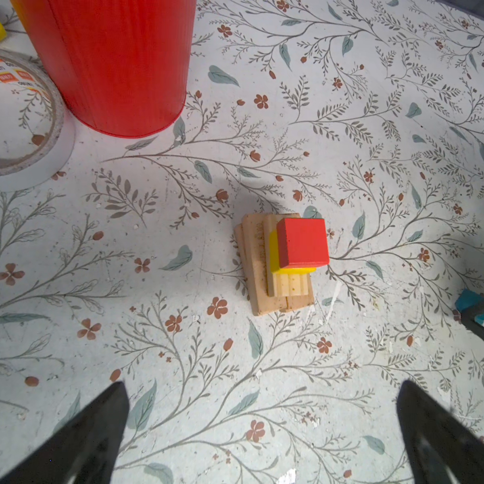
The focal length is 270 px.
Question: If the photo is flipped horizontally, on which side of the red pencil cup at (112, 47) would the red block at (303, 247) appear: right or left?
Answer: left

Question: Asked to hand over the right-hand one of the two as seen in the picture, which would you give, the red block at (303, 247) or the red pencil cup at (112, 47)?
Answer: the red block

